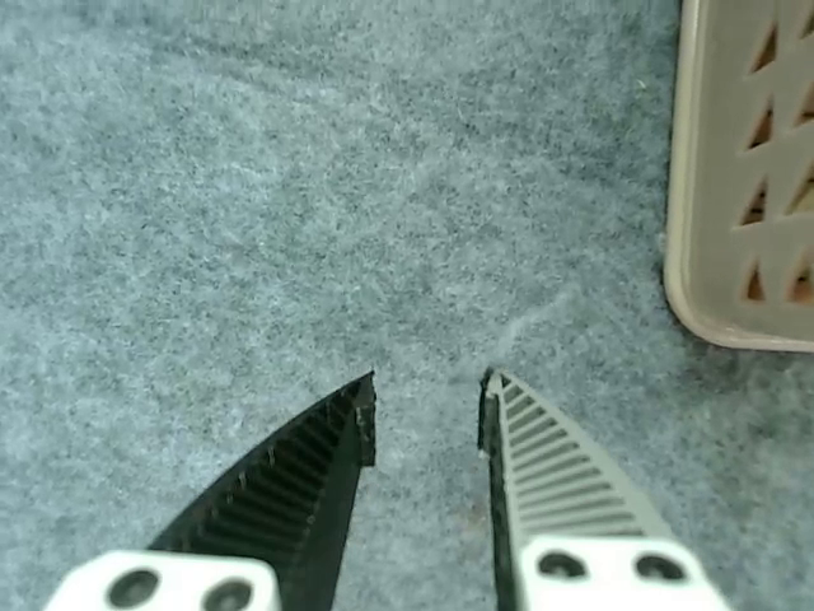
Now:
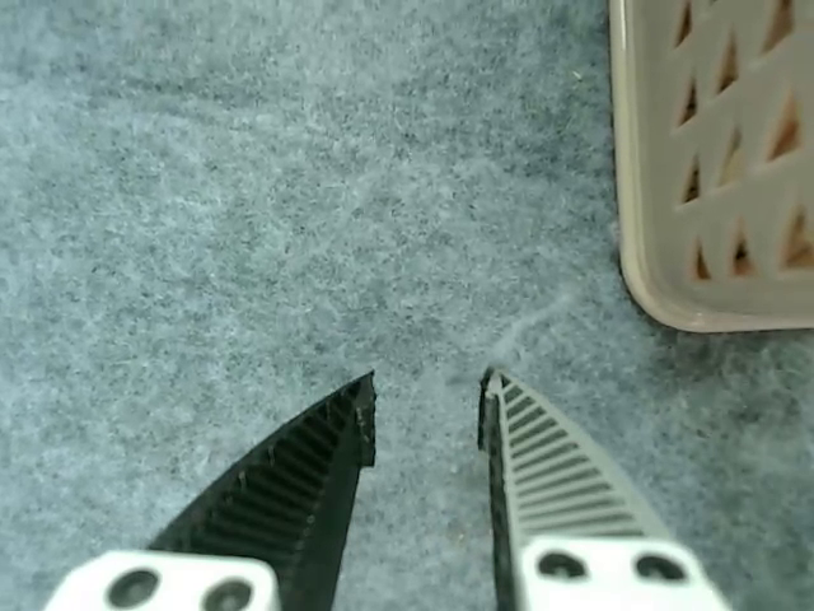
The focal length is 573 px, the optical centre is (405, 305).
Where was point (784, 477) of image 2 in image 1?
[792, 492]
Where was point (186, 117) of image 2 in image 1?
[249, 83]
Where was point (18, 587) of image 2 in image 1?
[40, 530]
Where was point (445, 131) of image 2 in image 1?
[506, 126]
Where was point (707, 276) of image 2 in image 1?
[760, 298]
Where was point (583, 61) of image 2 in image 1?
[649, 72]
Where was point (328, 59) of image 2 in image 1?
[398, 40]
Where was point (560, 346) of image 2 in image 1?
[595, 348]
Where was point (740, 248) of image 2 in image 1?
[803, 275]
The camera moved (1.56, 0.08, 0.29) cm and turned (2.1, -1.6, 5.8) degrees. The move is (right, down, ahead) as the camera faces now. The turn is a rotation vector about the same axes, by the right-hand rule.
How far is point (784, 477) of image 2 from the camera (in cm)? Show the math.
In image 1: (792, 492)
Lens distortion: small
Corrected for the turn = (792, 492) rotated by (-2.1, 1.6, -5.8) degrees = (839, 477)
Parallax in x = 839 - 784 = 55 px
Pixels from centre = 839 - 405 = 434 px
Depth = (focal length * move right - pixels from centre * move ahead) / parallax = (573 * 1.56 - 434 * 0.29) / 55 = (893.88 - 125.86) / 55 = 768.02 / 55 = 14.0 cm
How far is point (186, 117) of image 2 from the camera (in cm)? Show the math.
In image 1: (249, 83)
Lens distortion: small
Corrected for the turn = (249, 83) rotated by (-2.1, 1.6, -5.8) degrees = (248, 124)
Parallax in x = 248 - 186 = 62 px
Pixels from centre = 248 - 405 = -157 px
Depth = (focal length * move right - pixels from centre * move ahead) / parallax = (573 * 1.56 - (-157) * 0.29) / 62 = (893.88 - (-45.53)) / 62 = 939.41 / 62 = 15.2 cm
